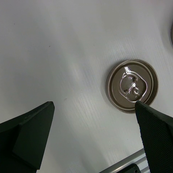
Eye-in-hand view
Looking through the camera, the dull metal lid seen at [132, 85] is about 30 centimetres away.
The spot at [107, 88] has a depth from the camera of 29 centimetres.
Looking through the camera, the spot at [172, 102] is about 33 centimetres away.
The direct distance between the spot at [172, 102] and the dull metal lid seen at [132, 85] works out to 12 centimetres.
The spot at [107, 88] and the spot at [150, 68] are 10 centimetres apart.
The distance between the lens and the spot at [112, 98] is 30 centimetres.
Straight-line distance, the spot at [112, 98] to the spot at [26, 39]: 20 centimetres.
